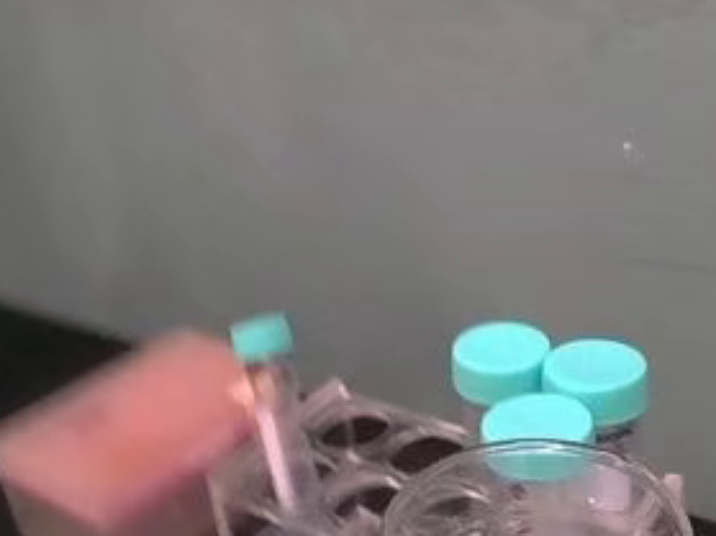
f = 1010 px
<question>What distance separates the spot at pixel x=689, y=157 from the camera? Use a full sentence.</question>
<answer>Seen from the camera, the spot at pixel x=689, y=157 lies at a depth of 0.662 m.</answer>
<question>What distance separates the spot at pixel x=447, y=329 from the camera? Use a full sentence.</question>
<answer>From the look of it, the spot at pixel x=447, y=329 is 0.870 m from the camera.</answer>
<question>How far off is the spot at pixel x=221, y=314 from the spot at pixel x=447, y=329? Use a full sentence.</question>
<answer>As the crow flies, the spot at pixel x=447, y=329 to the spot at pixel x=221, y=314 is 0.291 m.</answer>
